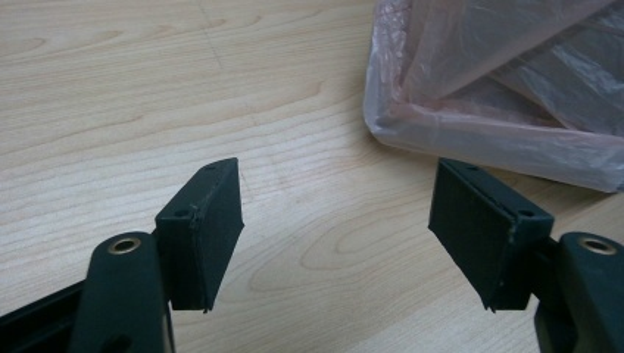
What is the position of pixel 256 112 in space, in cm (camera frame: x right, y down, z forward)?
(-3.9, -4.5, 22.6)

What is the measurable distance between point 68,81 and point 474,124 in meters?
0.267

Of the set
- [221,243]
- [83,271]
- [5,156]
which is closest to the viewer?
[221,243]

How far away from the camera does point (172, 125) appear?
0.207m

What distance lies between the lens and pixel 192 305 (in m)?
0.077

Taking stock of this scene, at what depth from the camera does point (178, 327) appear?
146 millimetres

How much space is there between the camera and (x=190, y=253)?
7.3 cm

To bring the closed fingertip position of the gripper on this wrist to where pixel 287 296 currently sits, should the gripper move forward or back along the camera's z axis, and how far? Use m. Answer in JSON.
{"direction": "forward", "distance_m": 0.050}

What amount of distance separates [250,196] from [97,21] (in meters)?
0.200

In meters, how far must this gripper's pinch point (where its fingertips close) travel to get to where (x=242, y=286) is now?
0.085

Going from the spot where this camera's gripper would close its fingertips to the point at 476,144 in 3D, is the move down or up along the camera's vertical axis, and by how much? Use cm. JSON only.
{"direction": "up", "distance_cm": 2.2}

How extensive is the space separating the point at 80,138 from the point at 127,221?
2.60 inches

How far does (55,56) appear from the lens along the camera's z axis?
0.731 feet

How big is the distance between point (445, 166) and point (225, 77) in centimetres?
19.0

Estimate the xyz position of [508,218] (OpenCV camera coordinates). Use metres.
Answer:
(0.045, 0.010, 0.072)

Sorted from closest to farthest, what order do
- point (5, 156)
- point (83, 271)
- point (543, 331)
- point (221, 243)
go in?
point (543, 331) → point (221, 243) → point (83, 271) → point (5, 156)

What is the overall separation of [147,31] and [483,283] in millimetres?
285

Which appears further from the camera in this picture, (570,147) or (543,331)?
(570,147)

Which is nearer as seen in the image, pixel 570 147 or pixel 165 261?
pixel 165 261

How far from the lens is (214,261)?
0.270 feet

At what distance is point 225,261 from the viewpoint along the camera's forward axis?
0.091 metres

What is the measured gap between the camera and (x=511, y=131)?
0.640 ft

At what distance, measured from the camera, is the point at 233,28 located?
10.81 inches

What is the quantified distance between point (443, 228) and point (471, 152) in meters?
0.123

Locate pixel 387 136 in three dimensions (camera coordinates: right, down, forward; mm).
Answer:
(50, -27, 212)

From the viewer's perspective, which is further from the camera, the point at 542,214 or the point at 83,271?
the point at 83,271

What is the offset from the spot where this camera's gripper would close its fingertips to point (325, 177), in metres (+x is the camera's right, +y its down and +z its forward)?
(-0.001, -0.002, 0.094)
